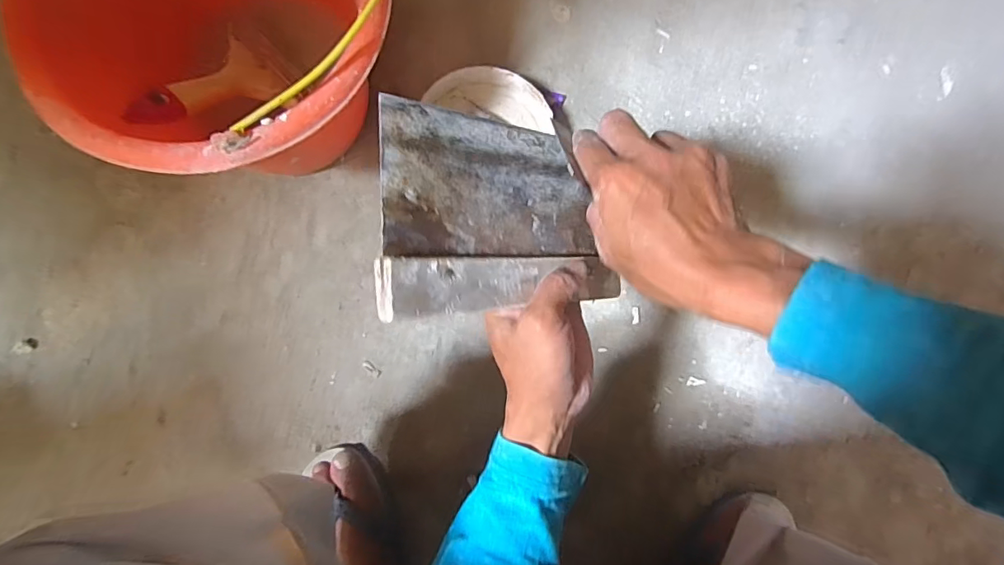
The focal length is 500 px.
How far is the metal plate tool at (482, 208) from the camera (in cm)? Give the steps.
Edge pixels: (375, 280), (620, 280)
Actual size across the view ≈ 15.3 cm
Size in pixels = 620 − 375 = 245 px
Distance from the camera = focal length × actual size ÷ size in pixels = 500 × 15.3 ÷ 245 = 31.2 cm
